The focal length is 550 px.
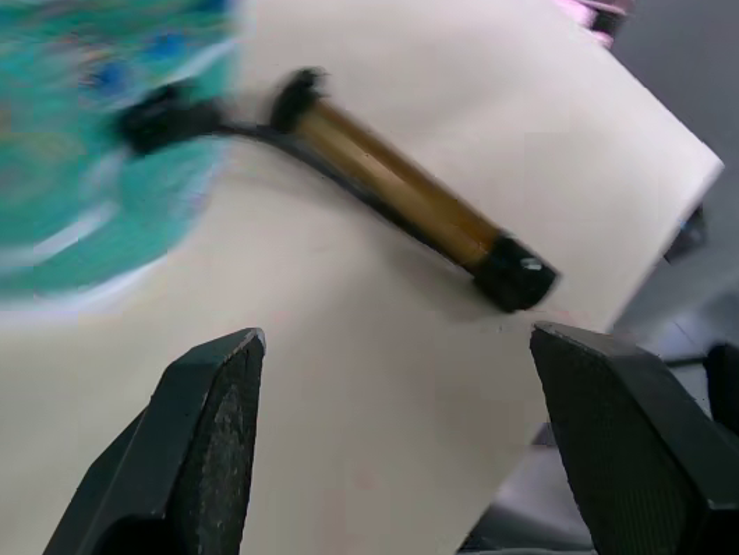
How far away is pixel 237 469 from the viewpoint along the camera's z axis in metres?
0.077

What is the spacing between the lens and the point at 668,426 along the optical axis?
2.56 inches

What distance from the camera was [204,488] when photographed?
63 mm

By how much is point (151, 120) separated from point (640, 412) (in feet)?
0.529

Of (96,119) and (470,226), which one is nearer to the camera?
(96,119)

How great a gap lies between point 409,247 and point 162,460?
266 mm

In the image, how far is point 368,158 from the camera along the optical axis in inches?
11.93

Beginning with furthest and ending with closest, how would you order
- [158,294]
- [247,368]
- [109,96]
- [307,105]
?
1. [307,105]
2. [158,294]
3. [109,96]
4. [247,368]

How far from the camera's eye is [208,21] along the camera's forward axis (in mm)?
178

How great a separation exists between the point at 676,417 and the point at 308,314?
0.673ft

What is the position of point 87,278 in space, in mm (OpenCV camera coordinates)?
(-106, 0, 201)

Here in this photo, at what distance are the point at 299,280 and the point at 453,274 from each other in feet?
0.327

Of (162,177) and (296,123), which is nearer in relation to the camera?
(162,177)

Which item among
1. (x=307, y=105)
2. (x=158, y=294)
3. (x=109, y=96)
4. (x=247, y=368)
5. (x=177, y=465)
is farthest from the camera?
(x=307, y=105)

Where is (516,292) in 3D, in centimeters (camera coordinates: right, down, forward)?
(7.9, 0.8, 30.0)

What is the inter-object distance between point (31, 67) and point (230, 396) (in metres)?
0.114

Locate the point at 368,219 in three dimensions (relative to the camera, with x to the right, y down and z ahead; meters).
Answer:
(-0.001, -0.033, 0.315)

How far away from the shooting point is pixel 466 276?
0.327 metres

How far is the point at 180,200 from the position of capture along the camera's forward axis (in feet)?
0.702

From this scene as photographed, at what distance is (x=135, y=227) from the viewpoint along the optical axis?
0.670 ft

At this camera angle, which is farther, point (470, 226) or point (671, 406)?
point (470, 226)

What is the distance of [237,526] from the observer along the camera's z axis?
74 mm

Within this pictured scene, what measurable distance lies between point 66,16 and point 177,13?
37 millimetres
